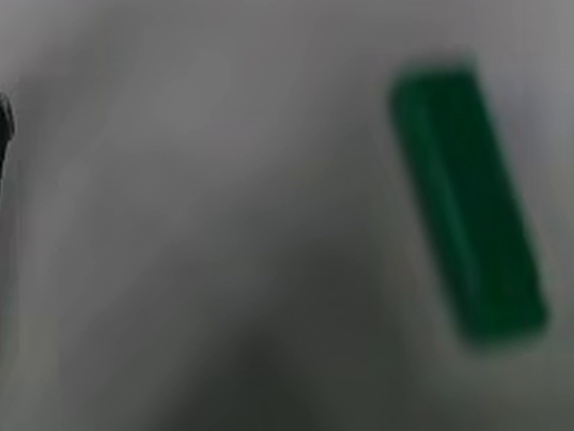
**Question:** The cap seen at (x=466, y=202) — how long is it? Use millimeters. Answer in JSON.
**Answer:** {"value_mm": 35}

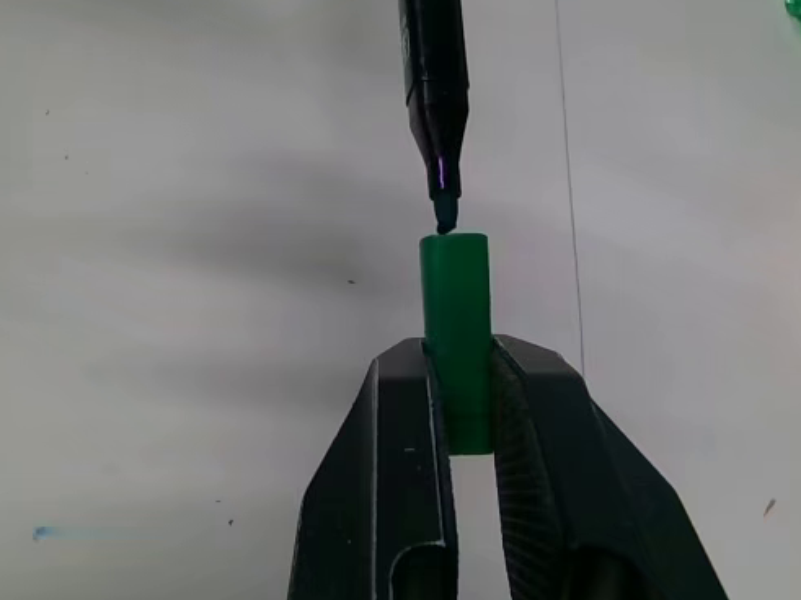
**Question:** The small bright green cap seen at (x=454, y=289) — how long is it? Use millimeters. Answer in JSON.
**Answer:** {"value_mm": 33}

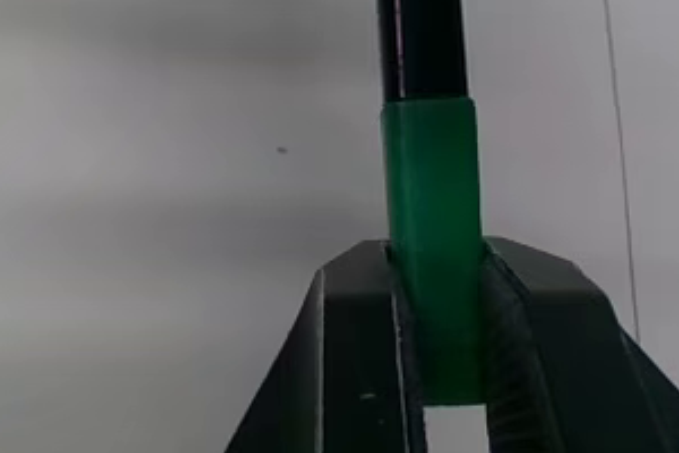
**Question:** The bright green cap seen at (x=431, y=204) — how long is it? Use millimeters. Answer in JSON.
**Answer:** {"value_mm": 32}

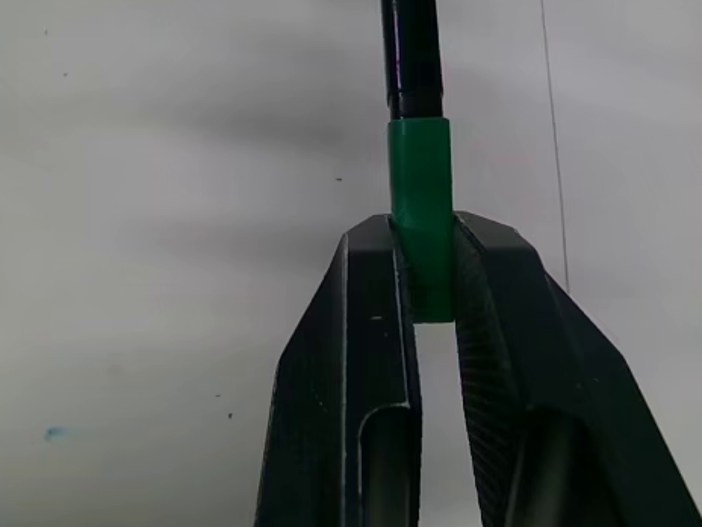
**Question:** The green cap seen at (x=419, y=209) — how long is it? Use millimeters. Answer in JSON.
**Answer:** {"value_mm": 32}

